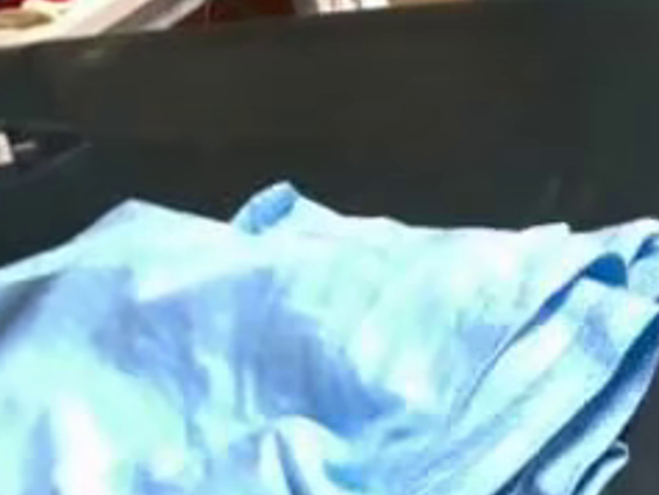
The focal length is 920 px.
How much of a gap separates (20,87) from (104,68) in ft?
0.253

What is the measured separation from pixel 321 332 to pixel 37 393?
10.3cm

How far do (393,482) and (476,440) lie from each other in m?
0.027

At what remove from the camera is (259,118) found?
581mm

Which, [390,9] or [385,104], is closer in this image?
[385,104]

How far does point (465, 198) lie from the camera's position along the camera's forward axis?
43.3cm

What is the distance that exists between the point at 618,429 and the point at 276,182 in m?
0.272

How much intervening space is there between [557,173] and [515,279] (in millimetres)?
148

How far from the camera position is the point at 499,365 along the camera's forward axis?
0.271 metres

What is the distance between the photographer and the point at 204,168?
53.8 cm

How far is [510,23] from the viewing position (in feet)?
1.962

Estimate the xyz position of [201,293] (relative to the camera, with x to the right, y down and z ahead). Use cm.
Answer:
(-4.4, 1.6, 31.6)

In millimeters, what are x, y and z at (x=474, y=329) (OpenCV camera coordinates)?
(44, 25, 280)

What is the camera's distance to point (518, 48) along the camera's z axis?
1.844 ft

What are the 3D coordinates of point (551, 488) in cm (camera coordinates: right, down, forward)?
(6.2, 6.7, 25.0)

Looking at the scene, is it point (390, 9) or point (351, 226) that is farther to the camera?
point (390, 9)

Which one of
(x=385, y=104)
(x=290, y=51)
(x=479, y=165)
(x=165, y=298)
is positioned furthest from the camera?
(x=290, y=51)

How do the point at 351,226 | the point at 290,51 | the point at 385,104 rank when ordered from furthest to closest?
the point at 290,51 > the point at 385,104 > the point at 351,226

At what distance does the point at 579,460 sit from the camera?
0.259 metres

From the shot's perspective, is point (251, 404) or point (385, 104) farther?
point (385, 104)

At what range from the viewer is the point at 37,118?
0.695m

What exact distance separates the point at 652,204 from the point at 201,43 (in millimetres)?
442

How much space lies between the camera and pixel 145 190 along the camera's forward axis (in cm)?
53.3
